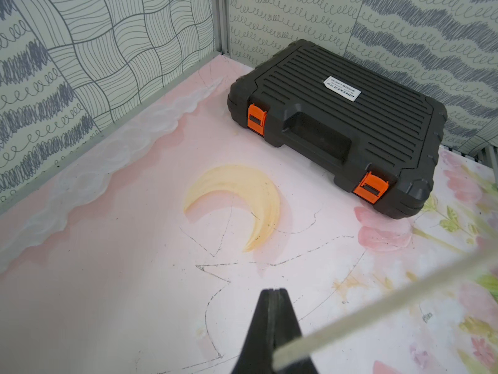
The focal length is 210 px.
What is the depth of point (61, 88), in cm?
31.7
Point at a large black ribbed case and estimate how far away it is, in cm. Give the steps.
Location: (378, 134)
Endpoints: (239, 77), (434, 168)
Span in the image = √((434 - 239)² + (168 - 77)²) = 215 px
Physical span ≈ 35.7 cm
Depth = focal length × physical span / span in the image = 210 × 35.7 / 215 = 34.9 cm
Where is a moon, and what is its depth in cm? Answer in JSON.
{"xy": [247, 182], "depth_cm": 36.1}
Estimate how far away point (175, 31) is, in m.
0.46
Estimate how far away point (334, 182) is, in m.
0.37
